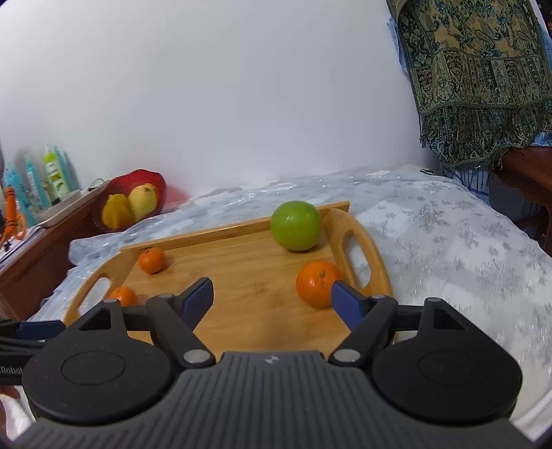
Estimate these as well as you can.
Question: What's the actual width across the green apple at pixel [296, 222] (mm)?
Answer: The green apple at pixel [296, 222]: about 57 mm.

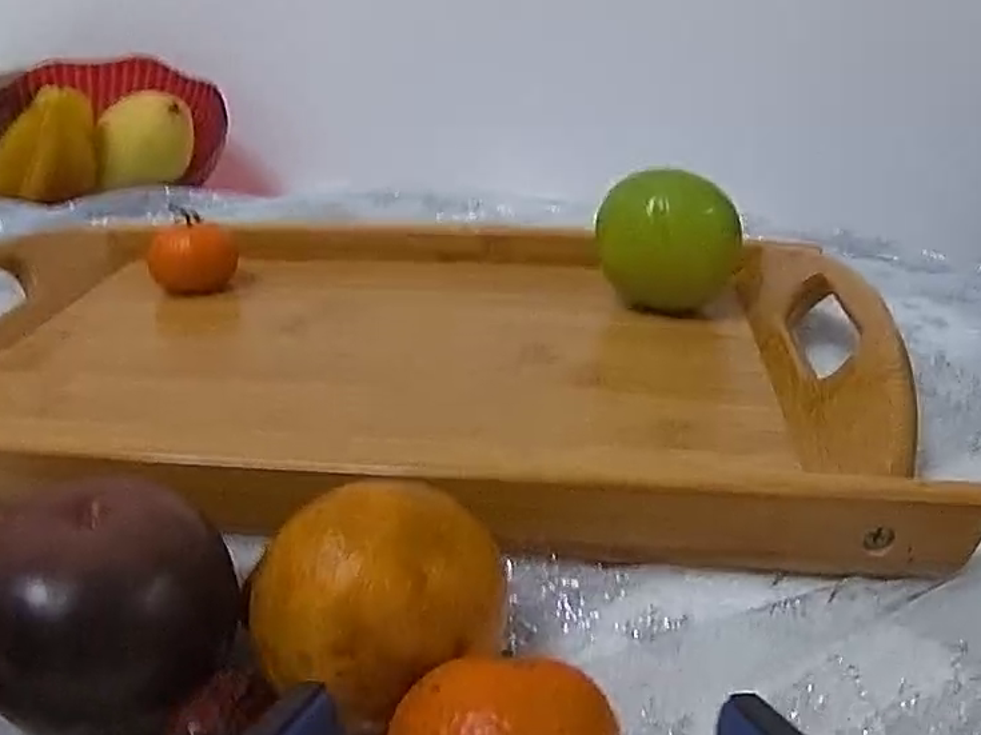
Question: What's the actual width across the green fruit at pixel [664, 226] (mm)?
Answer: The green fruit at pixel [664, 226]: about 58 mm.

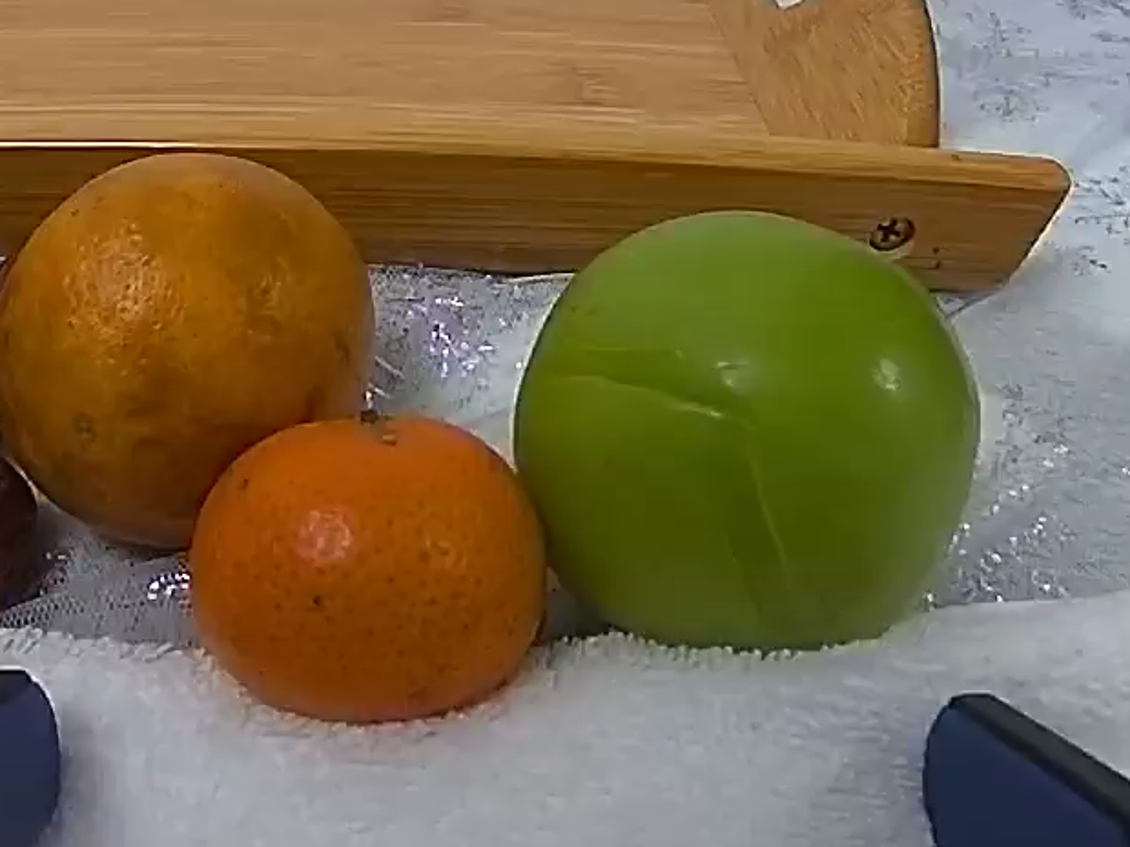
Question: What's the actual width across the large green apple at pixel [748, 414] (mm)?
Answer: The large green apple at pixel [748, 414]: about 55 mm.

